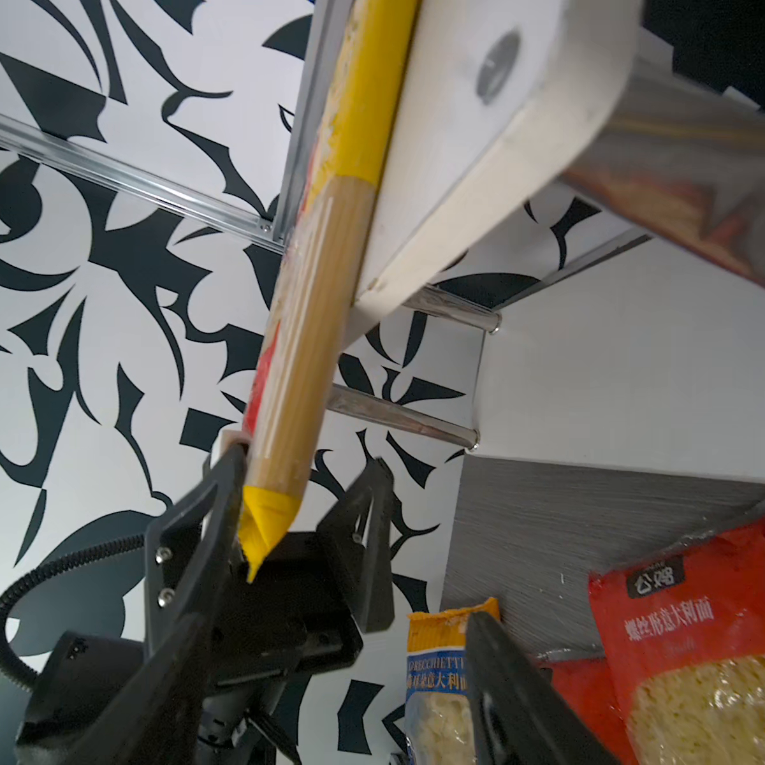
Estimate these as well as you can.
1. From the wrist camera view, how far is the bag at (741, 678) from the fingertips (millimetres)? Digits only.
328
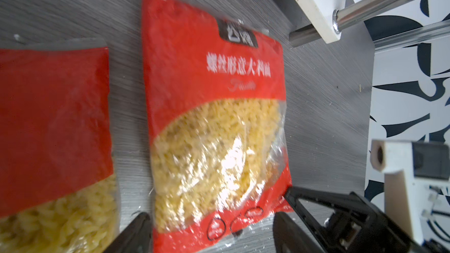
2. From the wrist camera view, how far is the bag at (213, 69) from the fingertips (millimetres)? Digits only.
107
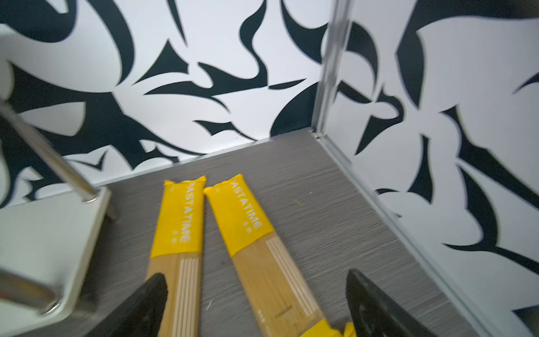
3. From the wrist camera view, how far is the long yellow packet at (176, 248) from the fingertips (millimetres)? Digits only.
269
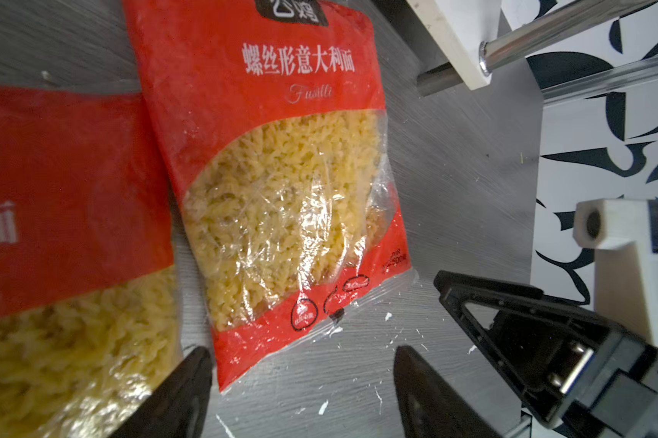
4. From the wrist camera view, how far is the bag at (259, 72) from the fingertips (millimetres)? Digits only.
130
